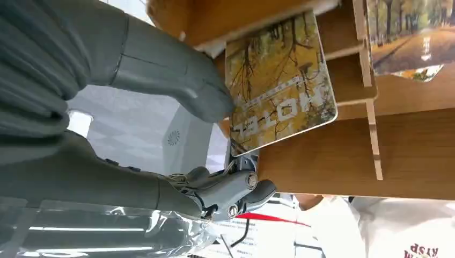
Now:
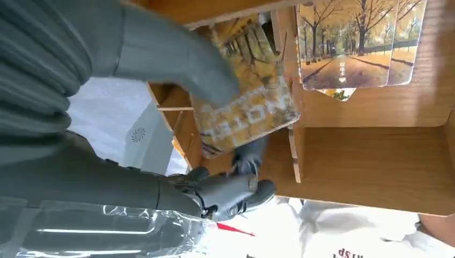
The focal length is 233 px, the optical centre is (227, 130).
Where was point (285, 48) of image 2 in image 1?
[363, 35]
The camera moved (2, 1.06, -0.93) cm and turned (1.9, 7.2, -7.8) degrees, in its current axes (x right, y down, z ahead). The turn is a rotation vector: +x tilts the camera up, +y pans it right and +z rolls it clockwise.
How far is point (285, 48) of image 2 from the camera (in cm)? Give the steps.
Same point in image 1: (363, 35)
Lens distortion: small
Corrected for the turn = (363, 35) rotated by (-1.9, -7.2, 7.8) degrees = (335, 65)
Parallax in x = 335 − 285 = 50 px
Pixels from centre = 335 − 227 = 108 px
Depth = (focal length × move right − pixels from centre × move ahead) / parallax = (233 × 2 − 108 × (-0.93)) / 50 = (466 − (-100.44)) / 50 = 566.44 / 50 = 11.3 cm
